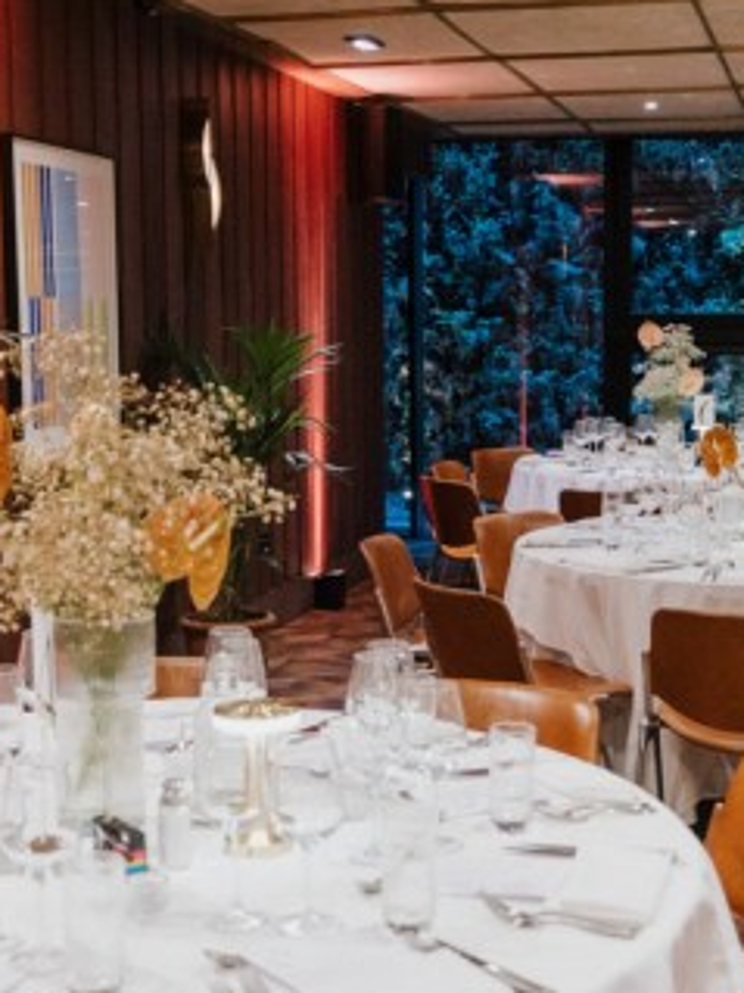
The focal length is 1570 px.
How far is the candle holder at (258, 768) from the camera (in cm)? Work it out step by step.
Endpoints: (255, 698), (269, 854)
True size ≈ 22.7 cm
Apparent size = √((269 − 255)² + (854 − 698)²) = 157 px
Distance from the camera = focal length × true size / apparent size = 1570 × 22.7 / 157 = 227.0 cm
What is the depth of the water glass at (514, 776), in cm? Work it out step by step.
Endpoints: (512, 720), (512, 832)
True size ≈ 16.8 cm
Apparent size = 832 − 720 = 112 px
Distance from the camera = focal length × true size / apparent size = 1570 × 16.8 / 112 = 235.5 cm
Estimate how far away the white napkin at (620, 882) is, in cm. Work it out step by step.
Endpoints: (559, 887), (667, 887)
True size ≈ 14.8 cm
Apparent size = 667 − 559 = 108 px
Distance from the camera = focal length × true size / apparent size = 1570 × 14.8 / 108 = 215.1 cm
